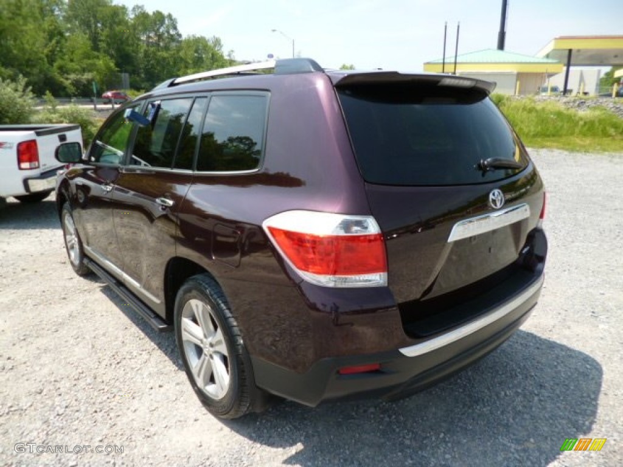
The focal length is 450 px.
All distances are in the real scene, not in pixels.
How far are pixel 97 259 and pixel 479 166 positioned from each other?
3.33m

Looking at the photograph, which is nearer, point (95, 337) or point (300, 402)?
point (300, 402)

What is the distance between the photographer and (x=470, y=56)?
49.8m

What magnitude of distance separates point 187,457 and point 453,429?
1.42 metres

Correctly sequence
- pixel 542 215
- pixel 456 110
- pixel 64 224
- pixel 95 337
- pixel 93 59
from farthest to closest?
pixel 93 59
pixel 64 224
pixel 95 337
pixel 542 215
pixel 456 110

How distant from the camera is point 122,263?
136 inches

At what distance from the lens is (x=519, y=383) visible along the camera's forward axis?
9.40ft

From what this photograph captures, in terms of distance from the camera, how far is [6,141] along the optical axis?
21.6ft

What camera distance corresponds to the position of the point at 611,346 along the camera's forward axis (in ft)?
10.8

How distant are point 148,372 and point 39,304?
1764 millimetres

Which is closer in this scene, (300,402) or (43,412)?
(300,402)

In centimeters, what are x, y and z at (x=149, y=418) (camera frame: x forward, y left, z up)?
(261, 94, -107)

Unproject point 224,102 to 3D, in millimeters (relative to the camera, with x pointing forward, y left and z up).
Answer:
(2559, 495, 743)

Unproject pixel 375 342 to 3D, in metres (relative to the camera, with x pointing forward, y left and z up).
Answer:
(1.88, -0.26, -0.45)

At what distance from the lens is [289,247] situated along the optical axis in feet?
6.25

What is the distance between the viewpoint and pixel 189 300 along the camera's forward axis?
8.41 ft

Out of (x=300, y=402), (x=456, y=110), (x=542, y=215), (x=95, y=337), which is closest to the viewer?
(x=300, y=402)

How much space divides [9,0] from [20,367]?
46.5 meters

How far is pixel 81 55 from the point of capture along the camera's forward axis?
65.8 meters

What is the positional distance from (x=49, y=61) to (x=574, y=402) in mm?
77586

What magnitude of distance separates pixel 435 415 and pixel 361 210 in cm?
146

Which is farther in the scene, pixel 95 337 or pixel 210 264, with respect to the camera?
pixel 95 337

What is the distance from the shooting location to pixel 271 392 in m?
2.14
